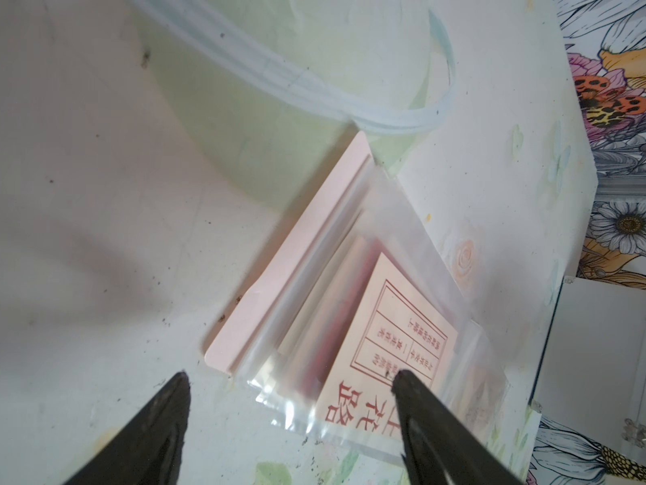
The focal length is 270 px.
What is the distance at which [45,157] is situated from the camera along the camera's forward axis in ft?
0.258

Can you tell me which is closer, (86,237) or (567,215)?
(86,237)

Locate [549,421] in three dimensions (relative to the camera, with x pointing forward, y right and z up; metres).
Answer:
(0.680, 0.507, -0.377)

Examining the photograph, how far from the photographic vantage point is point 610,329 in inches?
20.77

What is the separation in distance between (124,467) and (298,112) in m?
0.140

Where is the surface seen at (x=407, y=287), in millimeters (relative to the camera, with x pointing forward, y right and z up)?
(207, 61, -30)

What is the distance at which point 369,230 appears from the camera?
7.22 inches

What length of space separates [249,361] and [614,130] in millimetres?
744

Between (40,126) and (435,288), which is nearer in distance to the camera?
(40,126)

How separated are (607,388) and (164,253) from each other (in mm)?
697

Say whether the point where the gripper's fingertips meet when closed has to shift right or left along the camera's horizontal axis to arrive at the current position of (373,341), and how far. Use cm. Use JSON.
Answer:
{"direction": "right", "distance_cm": 4.2}

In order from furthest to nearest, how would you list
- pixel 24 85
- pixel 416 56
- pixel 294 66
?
pixel 416 56 → pixel 294 66 → pixel 24 85

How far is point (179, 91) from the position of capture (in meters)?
0.101

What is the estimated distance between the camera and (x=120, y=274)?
0.320 feet

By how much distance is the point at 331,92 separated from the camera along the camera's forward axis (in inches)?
5.91

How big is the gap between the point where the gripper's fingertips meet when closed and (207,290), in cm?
5.7

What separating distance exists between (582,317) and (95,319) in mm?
731

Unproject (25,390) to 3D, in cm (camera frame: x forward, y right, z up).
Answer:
(8.5, -10.2, -4.8)

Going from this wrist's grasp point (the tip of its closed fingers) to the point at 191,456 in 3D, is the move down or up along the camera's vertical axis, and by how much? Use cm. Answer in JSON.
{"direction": "down", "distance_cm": 4.8}

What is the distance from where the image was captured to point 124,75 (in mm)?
89

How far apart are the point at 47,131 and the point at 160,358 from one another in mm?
88

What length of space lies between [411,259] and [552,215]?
1.327ft

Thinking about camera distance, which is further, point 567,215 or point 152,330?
point 567,215

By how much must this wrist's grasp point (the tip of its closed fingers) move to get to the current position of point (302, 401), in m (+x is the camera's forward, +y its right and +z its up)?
(0.073, -0.004, -0.044)

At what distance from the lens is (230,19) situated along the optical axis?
11.0cm

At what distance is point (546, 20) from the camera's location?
34.8cm

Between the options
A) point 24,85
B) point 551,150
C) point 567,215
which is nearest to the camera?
point 24,85
